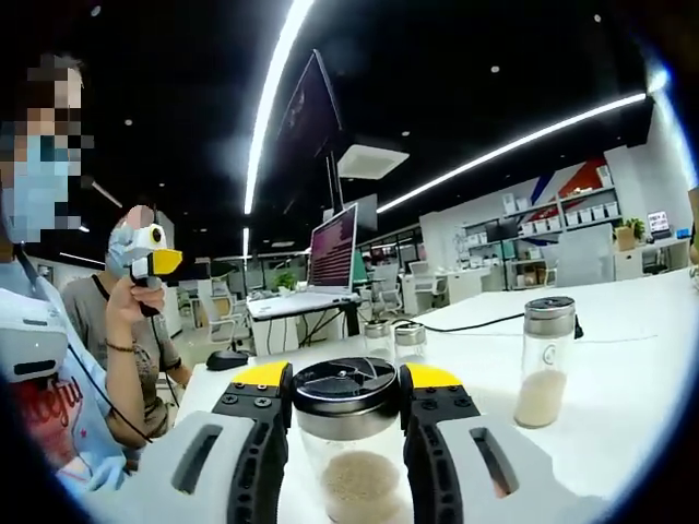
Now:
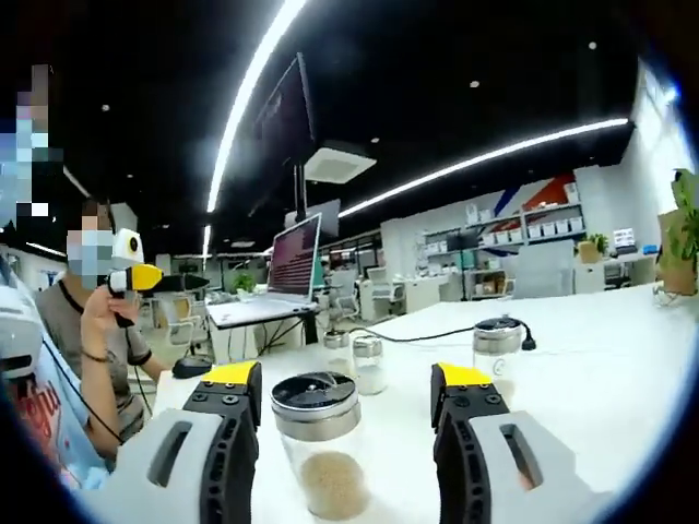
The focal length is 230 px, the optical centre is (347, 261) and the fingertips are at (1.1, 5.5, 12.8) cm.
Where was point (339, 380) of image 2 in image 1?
[380, 372]
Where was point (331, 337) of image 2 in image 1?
[372, 326]
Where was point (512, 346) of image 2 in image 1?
[566, 327]
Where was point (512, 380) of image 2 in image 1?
[562, 370]
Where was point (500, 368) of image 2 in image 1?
[551, 355]
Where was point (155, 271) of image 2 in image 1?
[176, 255]
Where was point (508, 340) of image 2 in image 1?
[561, 319]
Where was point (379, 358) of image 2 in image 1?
[423, 346]
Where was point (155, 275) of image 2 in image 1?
[176, 259]
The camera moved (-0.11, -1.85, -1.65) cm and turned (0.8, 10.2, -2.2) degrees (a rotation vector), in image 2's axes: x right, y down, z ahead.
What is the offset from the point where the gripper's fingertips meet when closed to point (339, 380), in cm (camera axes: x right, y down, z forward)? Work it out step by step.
Same point in image 1: (380, 372)
Lens distortion: too large to triangulate
Depth ≈ 13.1 cm
Right of the camera ≈ -0.5 cm
Down from the camera ≈ 7.6 cm
Offset = (right, down, depth) - fingertips = (-0.5, 7.6, 13.1) - (1.1, 5.5, 12.8) = (-1.6, 2.1, 0.3) cm
If I closed now, would that point be between the fingertips? no
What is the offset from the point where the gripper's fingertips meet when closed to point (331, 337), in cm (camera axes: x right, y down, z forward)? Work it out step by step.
Same point in image 1: (372, 326)
Lens distortion: small
Corrected for the turn = (372, 326) rotated by (-0.8, -10.2, 2.2) degrees = (328, 329)
Disparity in y = 329 - 337 = -8 px, too small to triangulate
Depth ≈ 38.0 cm
Right of the camera ≈ -2.8 cm
Down from the camera ≈ 13.2 cm
Offset = (right, down, depth) - fingertips = (-2.8, 13.2, 38.0) - (1.1, 5.5, 12.8) = (-3.9, 7.7, 25.2) cm
If I closed now, would that point be between the fingertips? no
